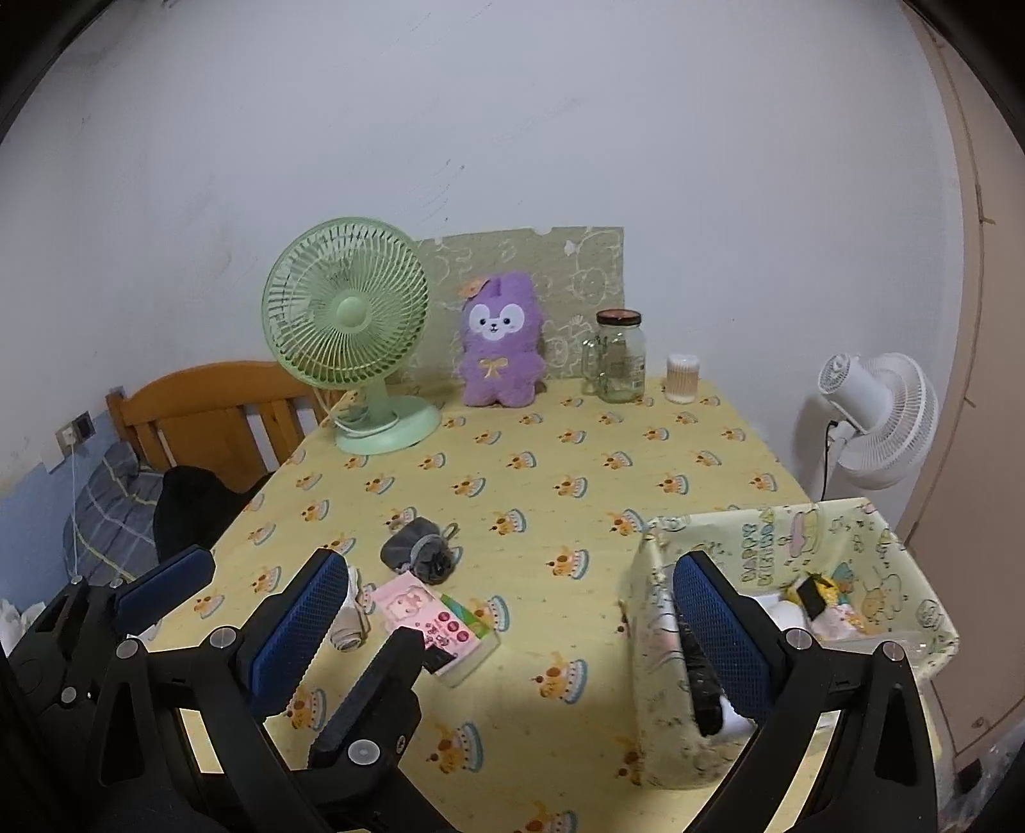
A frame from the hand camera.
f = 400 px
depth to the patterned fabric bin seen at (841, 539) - 21.9 cm
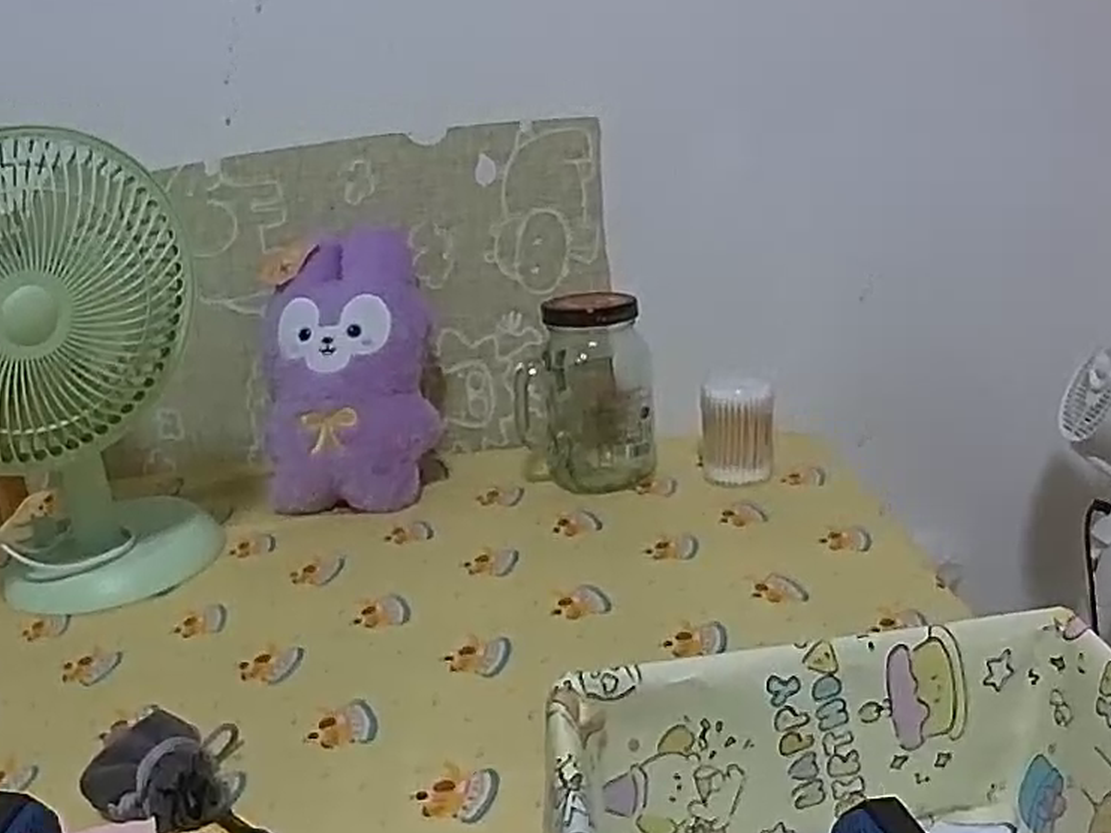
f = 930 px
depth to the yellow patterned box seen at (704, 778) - 29.5 cm
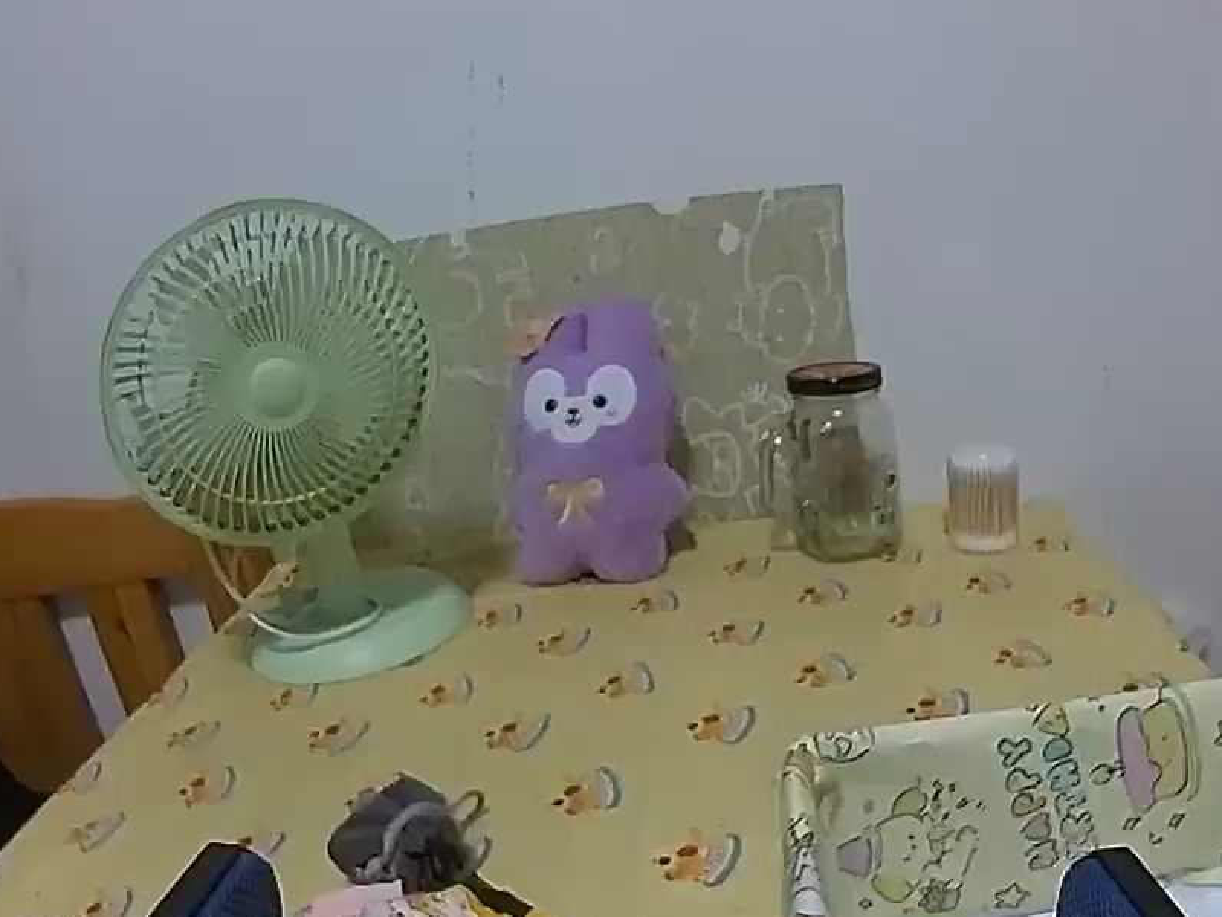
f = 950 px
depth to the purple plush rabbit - 69.6 cm
